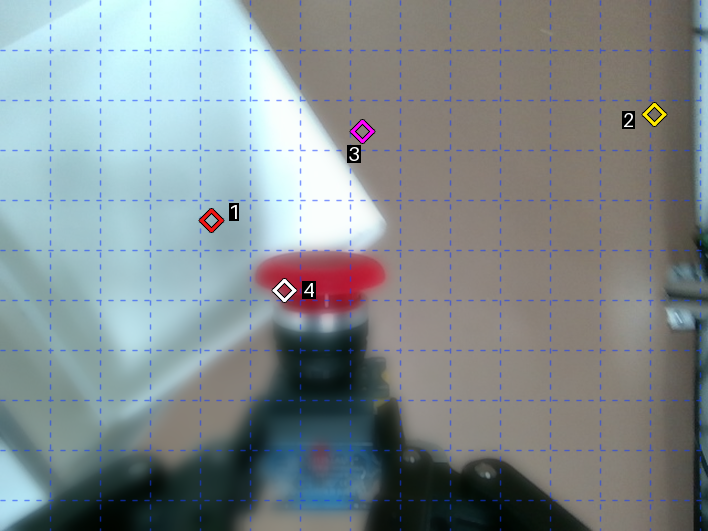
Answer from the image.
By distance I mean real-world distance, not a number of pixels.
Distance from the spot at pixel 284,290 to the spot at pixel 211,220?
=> It's about 22.4 centimetres.
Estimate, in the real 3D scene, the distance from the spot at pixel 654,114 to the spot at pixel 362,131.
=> Approximately 36.5 centimetres.
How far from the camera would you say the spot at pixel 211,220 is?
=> It's roughly 32.4 centimetres from the lens.
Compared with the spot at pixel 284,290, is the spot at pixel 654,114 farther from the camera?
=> yes
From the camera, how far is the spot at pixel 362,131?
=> I'd estimate 47.5 centimetres.
